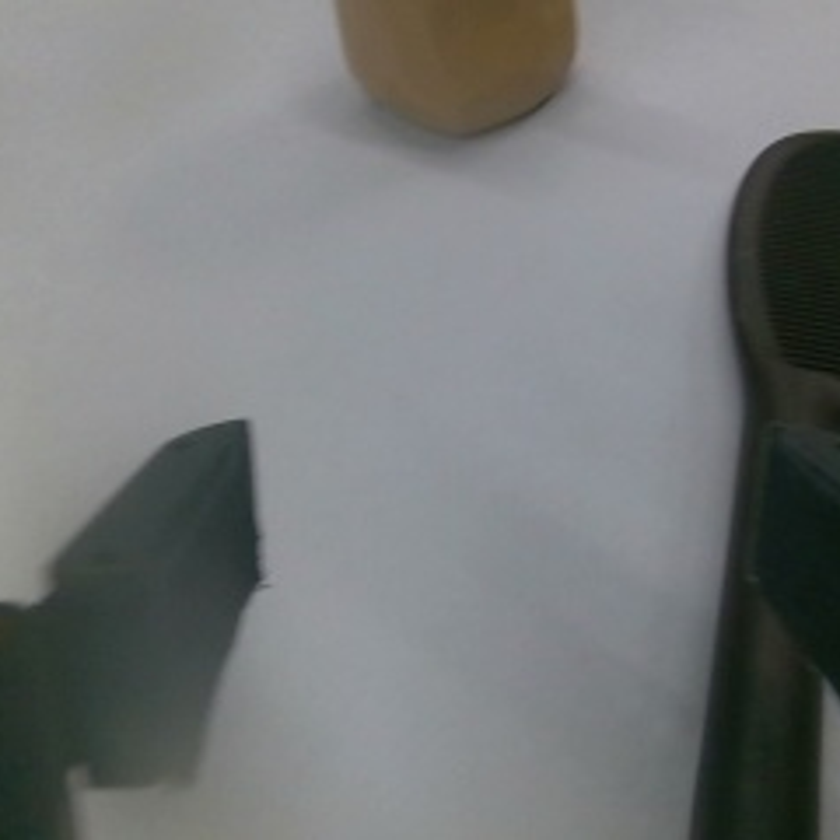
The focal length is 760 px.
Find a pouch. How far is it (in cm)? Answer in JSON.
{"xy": [456, 57], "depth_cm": 24.0}
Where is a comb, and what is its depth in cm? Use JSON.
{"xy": [820, 295], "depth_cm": 18.9}
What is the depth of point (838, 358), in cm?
17.5
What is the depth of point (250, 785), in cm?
15.2
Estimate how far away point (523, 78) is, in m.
0.249
